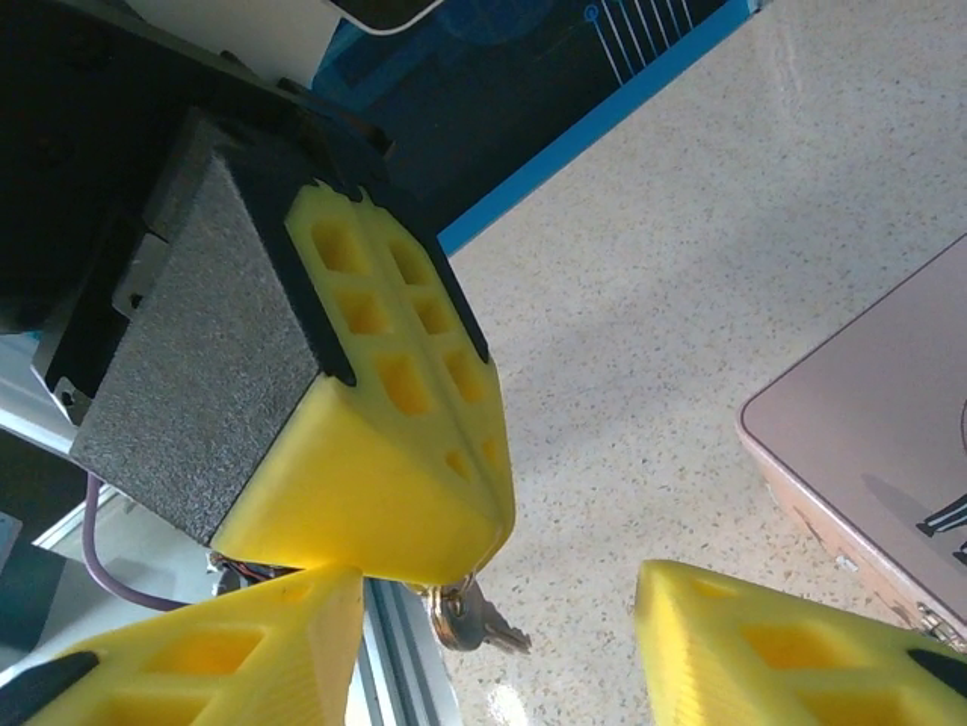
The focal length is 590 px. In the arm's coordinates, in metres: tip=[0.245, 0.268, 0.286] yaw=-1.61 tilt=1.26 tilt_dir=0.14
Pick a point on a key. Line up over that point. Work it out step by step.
Key: pixel (472, 617)
Going straight down, the gripper lands at: (494, 589)
Gap right in the picture ≈ -0.008 m
Gap up in the picture ≈ 0.000 m
Picture right, in the arm's axes = (cos(yaw), sin(yaw)) = (cos(-1.61), sin(-1.61)) = (-0.039, -0.999)
Picture up, in the arm's axes = (-sin(yaw), cos(yaw)) = (0.999, -0.039)
Move = gap right × picture right + gap up × picture up = -0.008 × (-0.039, -0.999) + 0.000 × (0.999, -0.039) = (0.000, 0.008) m
Goal = tip + move = (0.245, 0.268) + (0.000, 0.008) = (0.245, 0.276) m
Distance to move = √(0.000² + 0.008²) = 0.008 m
Lined up already (within 0.02 m)? 0.008 < 0.02, so yes
